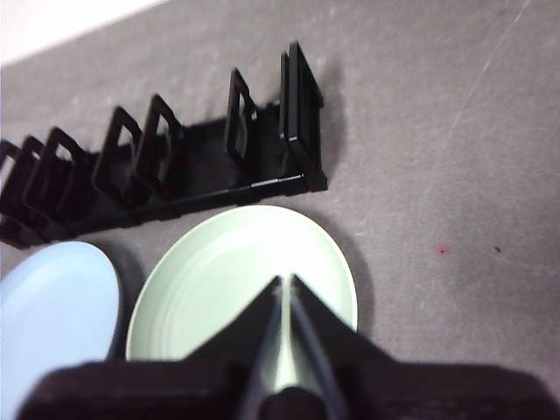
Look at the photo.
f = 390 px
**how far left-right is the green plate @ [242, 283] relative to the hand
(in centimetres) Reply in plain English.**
I'd say 4.0 cm to the left.

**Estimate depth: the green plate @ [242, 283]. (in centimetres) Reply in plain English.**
35.9 cm.

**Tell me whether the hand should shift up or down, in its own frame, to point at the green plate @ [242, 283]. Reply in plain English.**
Move down.

